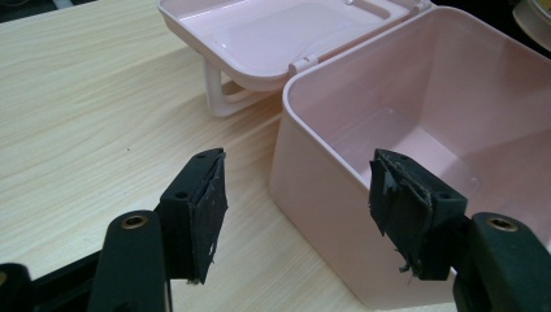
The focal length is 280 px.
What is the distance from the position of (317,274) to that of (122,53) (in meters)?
0.34

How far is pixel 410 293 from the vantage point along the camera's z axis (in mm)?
166

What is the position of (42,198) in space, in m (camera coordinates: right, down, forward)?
(-0.203, 0.037, 0.243)

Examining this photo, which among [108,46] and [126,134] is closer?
[126,134]

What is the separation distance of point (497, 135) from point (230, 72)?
10.37 inches

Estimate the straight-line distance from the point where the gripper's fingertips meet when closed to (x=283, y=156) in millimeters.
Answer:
86

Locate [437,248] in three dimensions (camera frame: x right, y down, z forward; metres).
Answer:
(0.043, 0.025, 0.074)

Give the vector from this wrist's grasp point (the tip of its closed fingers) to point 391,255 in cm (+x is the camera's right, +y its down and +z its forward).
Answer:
(5.5, 4.8, 4.3)

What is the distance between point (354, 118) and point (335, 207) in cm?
16.7

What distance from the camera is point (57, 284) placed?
0.06 meters

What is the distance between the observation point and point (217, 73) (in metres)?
0.25

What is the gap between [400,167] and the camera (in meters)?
0.09

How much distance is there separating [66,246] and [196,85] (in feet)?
0.68

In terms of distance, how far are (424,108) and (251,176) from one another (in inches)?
8.35

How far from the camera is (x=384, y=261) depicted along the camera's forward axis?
16.7cm

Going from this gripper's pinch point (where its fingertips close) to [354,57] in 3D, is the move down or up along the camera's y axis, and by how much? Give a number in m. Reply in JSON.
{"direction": "up", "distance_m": 0.081}

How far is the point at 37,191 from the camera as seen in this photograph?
0.24 metres

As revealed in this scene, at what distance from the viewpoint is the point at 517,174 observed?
0.27m

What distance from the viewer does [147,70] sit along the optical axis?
0.34 metres

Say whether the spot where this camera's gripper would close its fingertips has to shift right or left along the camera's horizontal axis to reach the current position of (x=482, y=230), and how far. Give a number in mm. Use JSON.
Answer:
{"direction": "right", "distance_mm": 38}

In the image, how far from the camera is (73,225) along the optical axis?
0.768 feet

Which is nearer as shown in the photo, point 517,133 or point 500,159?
point 517,133

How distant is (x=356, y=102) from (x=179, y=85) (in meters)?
0.20

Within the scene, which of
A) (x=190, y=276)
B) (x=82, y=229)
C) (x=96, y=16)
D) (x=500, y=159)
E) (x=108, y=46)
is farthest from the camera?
(x=96, y=16)

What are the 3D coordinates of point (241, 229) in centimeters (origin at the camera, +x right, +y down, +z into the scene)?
(-3.0, 6.5, 25.0)

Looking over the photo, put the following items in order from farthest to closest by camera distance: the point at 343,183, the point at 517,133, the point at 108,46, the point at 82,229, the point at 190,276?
the point at 108,46 > the point at 517,133 > the point at 82,229 > the point at 343,183 > the point at 190,276

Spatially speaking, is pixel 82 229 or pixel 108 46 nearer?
pixel 82 229
